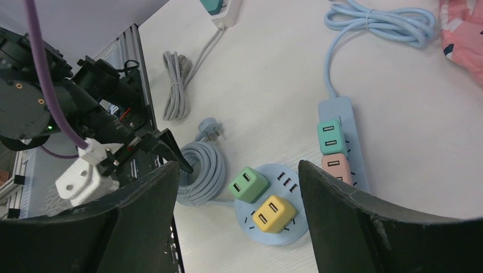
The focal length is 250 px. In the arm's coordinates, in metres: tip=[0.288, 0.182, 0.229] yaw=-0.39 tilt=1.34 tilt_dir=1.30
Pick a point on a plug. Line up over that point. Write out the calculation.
Plug: at (274, 214)
Spot straight below the gripper: (312, 209)
Gap right in the image ~ -0.028 m
Gap up in the image ~ -0.013 m
Image right, in the arm's axes = (cos(yaw), sin(yaw)) = (cos(-0.39), sin(-0.39)) = (0.925, -0.380)
Image up, in the arm's axes = (-sin(yaw), cos(yaw)) = (0.380, 0.925)
Move = gap right * image right + gap up * image up = -0.028 * (0.925, -0.380) + (-0.013) * (0.380, 0.925) = (-0.031, -0.001) m
Goal = tip + move = (0.288, 0.182) + (-0.031, -0.001) = (0.257, 0.181) m
Length of the move = sqrt((-0.031)**2 + (-0.001)**2) = 0.031 m
Already lined up (within 0.02 m)? 0.031 >= 0.02, so no
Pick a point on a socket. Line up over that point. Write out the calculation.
Socket: at (277, 173)
Spot straight below the gripper: (312, 209)
Gap right in the image ~ -0.036 m
Gap up in the image ~ 0.049 m
Image right, in the arm's axes = (cos(yaw), sin(yaw)) = (cos(-0.39), sin(-0.39)) = (0.925, -0.380)
Image up, in the arm's axes = (-sin(yaw), cos(yaw)) = (0.380, 0.925)
Move = gap right * image right + gap up * image up = -0.036 * (0.925, -0.380) + 0.049 * (0.380, 0.925) = (-0.015, 0.059) m
Goal = tip + move = (0.288, 0.182) + (-0.015, 0.059) = (0.273, 0.241) m
Length of the move = sqrt((-0.015)**2 + 0.059**2) = 0.061 m
Already lined up (within 0.02 m)? 0.061 >= 0.02, so no
